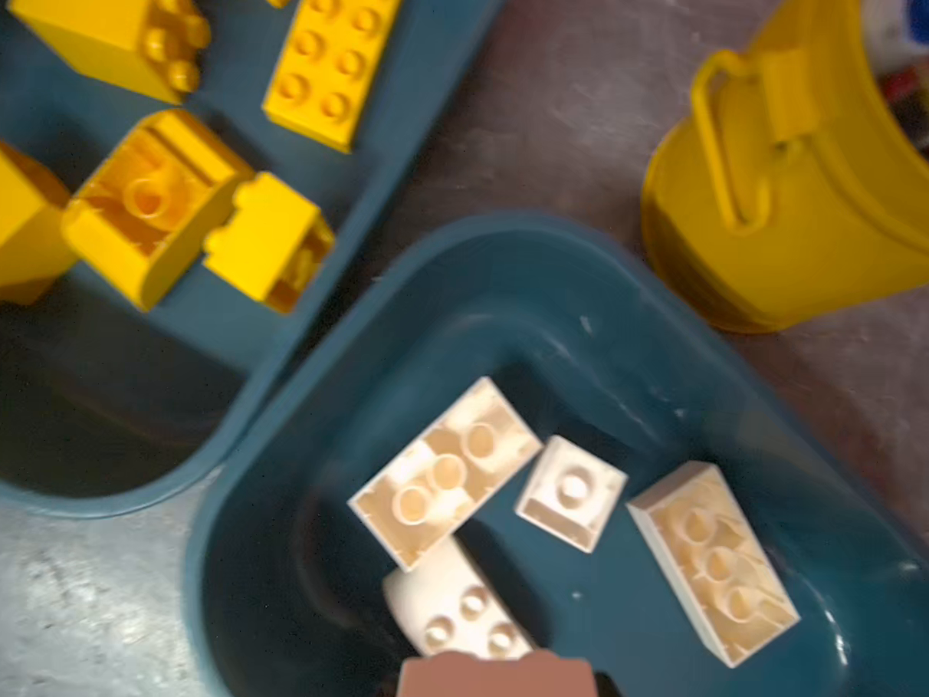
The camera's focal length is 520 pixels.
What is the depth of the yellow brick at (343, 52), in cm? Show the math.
Physical size ≈ 3.3 cm
Edge pixels: (289, 33), (378, 65)
Size in the image = √((378 - 289)² + (65 - 33)²) = 95 px
Depth = focal length · physical size / size in the image = 520 · 3.3 / 95 = 18.1 cm
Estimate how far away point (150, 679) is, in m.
0.202
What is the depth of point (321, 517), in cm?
19.9
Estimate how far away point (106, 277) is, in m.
0.195
